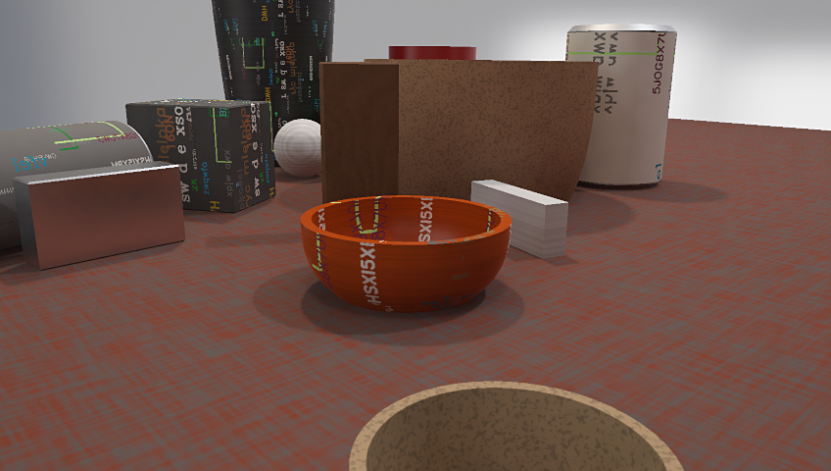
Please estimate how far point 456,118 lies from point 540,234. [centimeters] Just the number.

9.3

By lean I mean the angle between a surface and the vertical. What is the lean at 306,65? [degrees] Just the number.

5

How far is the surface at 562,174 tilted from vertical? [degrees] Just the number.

13

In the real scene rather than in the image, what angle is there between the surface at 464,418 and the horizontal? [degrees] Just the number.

87

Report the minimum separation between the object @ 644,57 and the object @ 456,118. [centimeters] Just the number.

0.7

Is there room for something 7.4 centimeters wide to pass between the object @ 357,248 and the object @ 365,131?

No.

